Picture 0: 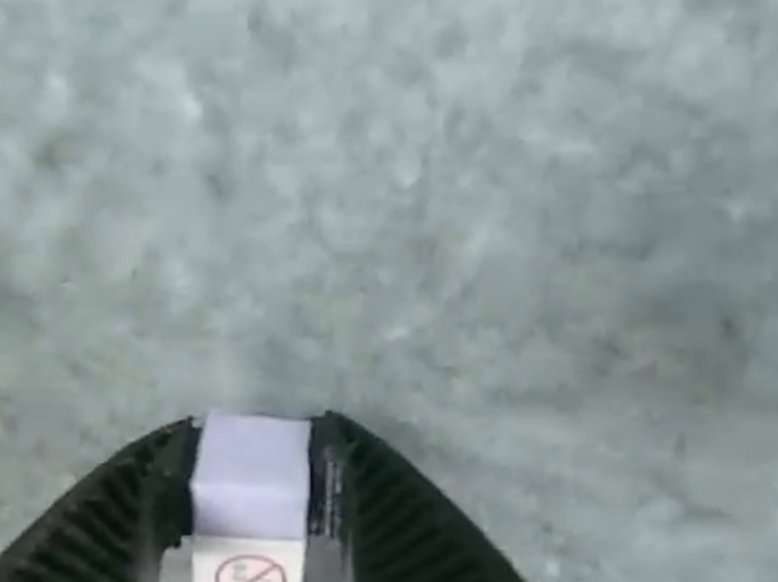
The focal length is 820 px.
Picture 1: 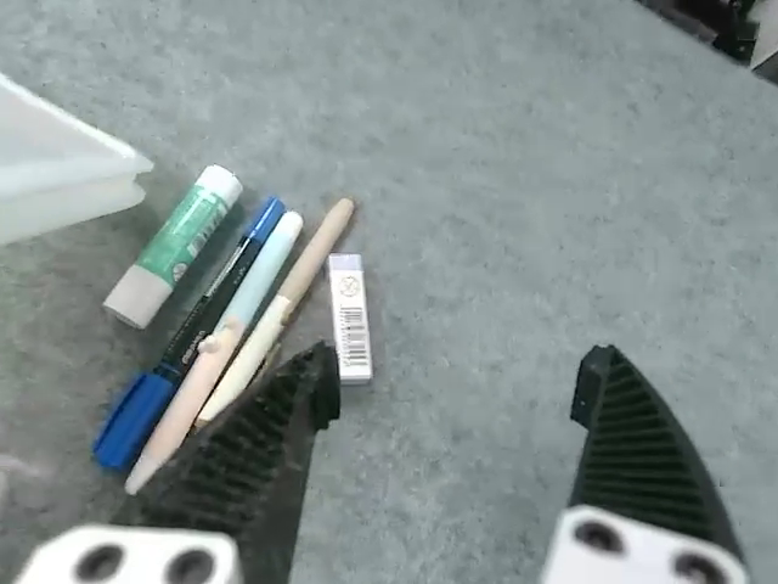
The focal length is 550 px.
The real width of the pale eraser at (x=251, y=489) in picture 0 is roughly 0.017 m.
